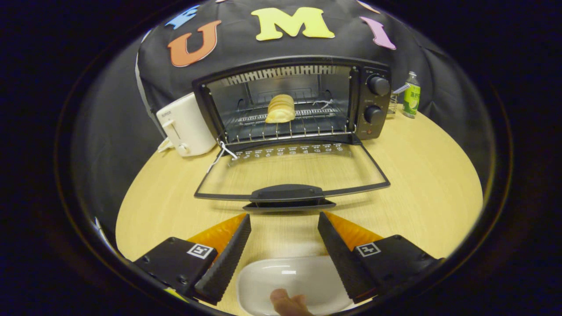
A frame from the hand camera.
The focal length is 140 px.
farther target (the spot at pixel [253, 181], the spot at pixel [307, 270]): The spot at pixel [253, 181].
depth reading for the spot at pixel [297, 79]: 34 centimeters.
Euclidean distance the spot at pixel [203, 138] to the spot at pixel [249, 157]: 12 centimeters.
